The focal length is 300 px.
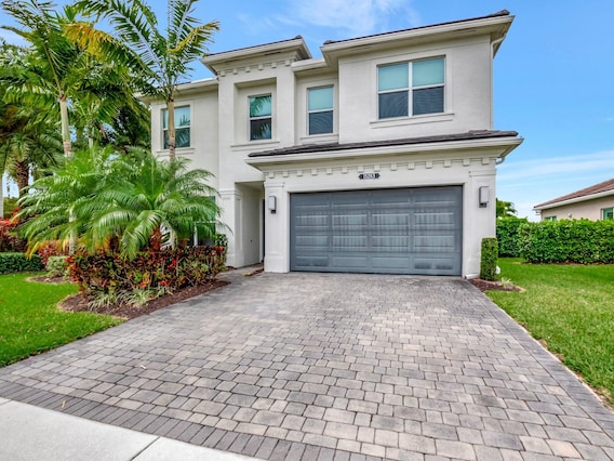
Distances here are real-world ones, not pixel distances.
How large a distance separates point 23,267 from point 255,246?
8857 millimetres

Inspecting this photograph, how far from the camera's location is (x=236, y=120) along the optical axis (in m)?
12.1

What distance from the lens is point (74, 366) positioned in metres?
3.71

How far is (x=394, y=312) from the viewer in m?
5.59

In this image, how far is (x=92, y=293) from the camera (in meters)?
6.76

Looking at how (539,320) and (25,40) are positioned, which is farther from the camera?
(25,40)

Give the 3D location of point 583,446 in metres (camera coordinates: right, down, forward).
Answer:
(2.05, 1.60, 2.19)

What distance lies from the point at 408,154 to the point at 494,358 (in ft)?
21.6

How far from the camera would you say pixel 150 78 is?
10110 millimetres

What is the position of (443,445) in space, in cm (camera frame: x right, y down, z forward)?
(102, 161, 222)

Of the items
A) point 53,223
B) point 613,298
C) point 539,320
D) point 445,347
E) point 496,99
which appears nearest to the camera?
point 445,347

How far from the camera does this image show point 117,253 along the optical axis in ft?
22.6

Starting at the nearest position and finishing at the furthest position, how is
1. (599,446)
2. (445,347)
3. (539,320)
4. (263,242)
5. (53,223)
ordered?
(599,446) → (445,347) → (539,320) → (53,223) → (263,242)

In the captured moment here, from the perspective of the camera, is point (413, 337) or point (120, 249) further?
point (120, 249)

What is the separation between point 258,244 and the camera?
1363cm

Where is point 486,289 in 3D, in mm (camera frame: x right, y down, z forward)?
(4408, 1442, 7249)

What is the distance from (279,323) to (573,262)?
14061 millimetres

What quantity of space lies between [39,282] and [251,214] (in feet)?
23.5

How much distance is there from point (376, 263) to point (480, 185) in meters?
3.73

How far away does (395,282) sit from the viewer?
813cm

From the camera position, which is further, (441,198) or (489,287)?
(441,198)

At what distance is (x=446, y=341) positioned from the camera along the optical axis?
4.19 metres

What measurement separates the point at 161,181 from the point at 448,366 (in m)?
7.00
